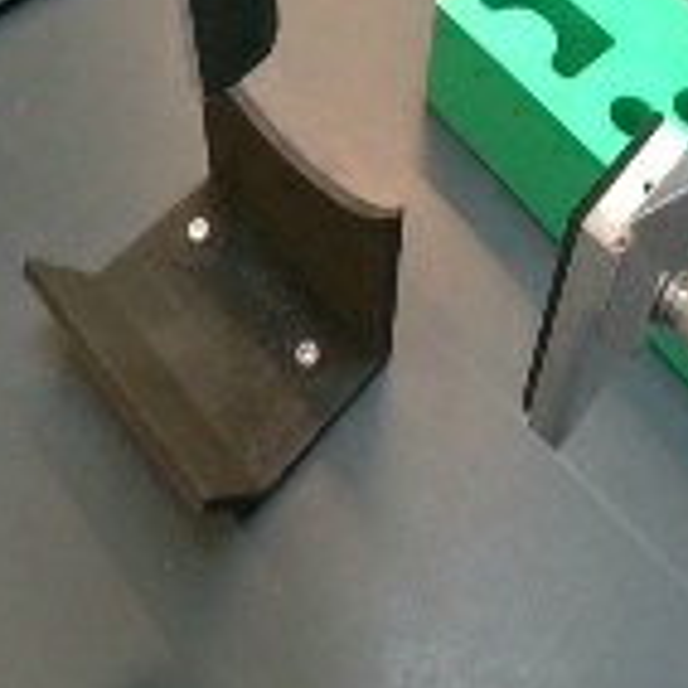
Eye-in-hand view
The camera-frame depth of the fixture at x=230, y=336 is 33.9 cm.
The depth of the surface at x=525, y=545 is 30.5 cm.
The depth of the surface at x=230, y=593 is 29.4 cm.
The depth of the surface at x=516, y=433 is 32.8 cm.
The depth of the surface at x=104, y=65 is 42.8 cm.
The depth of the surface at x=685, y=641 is 28.8 cm.
